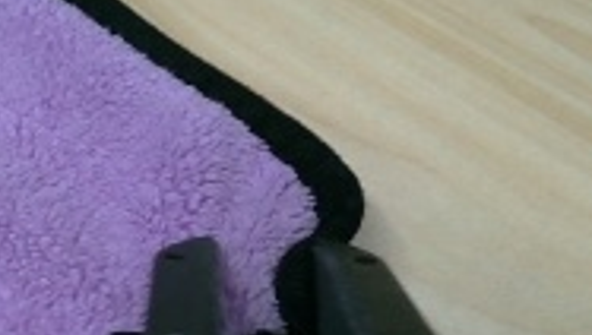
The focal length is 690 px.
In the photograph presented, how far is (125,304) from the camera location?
91 millimetres

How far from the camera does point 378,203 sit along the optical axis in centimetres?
12.7

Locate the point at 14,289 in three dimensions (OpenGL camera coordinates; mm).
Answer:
(-39, -17, -91)

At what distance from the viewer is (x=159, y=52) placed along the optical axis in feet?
0.451

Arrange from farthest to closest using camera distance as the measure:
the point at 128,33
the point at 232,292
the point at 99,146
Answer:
the point at 128,33 > the point at 99,146 > the point at 232,292

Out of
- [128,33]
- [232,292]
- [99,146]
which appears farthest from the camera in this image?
[128,33]

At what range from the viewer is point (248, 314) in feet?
0.304

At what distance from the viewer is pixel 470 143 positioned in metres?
0.141

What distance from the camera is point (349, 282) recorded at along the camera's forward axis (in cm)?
8.5

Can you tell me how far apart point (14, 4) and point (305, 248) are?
0.095 metres

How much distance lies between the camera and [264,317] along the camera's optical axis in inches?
3.65

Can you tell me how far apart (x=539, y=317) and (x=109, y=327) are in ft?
0.235

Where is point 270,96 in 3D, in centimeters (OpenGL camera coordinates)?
(-0.6, 1.5, -14.7)

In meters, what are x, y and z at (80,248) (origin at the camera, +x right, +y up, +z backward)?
(-0.031, -0.012, -0.097)

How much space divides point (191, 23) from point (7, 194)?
70mm

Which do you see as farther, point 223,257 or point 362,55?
point 362,55

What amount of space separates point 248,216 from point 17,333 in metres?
0.038

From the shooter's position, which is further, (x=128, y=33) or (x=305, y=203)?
(x=128, y=33)

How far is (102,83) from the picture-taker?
12.9cm

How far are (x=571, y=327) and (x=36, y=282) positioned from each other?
86 millimetres

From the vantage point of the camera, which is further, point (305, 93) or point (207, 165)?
point (305, 93)

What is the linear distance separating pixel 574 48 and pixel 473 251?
57mm

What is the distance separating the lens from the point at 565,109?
0.482 ft
